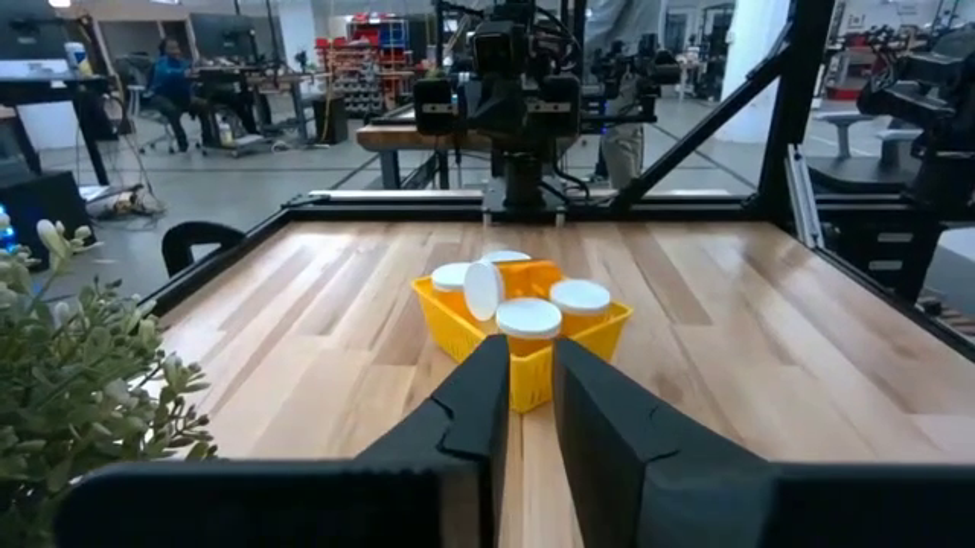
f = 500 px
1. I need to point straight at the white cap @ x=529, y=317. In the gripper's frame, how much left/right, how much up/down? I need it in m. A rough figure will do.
0.02 metres to the right; 0.08 metres down
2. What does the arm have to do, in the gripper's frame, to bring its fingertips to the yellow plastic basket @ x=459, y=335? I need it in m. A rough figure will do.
0.03 metres to the left; 0.11 metres down; 0.24 metres forward
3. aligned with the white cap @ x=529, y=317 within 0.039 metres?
no
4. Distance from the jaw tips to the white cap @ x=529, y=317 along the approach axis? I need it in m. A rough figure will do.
0.21 metres
